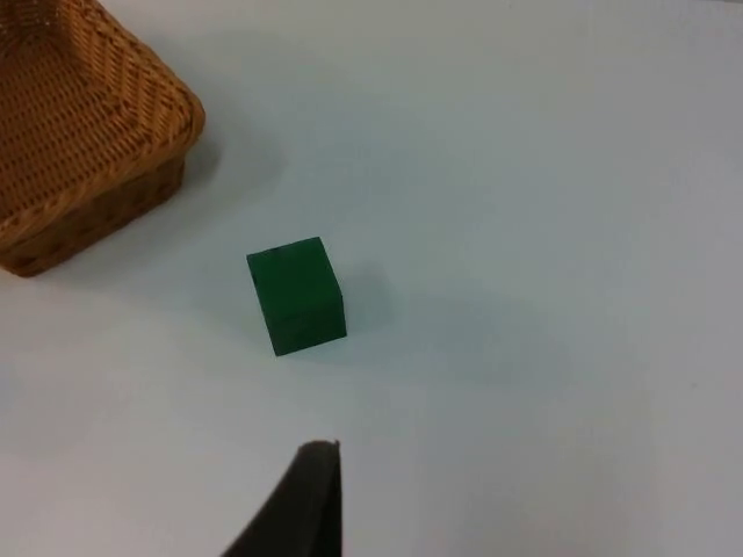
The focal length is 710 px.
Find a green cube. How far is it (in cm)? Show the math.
Position in the image: (297, 289)
Edges: (285, 246), (314, 345)
Span in pixels = √((314 − 285)² + (345 − 246)²) = 103 px
Real span ≈ 6.6 cm
Depth = focal length × real span ÷ span in pixels = 710 × 6.6 ÷ 103 = 45.5 cm
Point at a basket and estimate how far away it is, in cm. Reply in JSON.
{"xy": [101, 124], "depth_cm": 56.6}
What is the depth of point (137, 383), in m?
0.447
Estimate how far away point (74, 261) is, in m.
0.503
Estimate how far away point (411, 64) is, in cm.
61.8
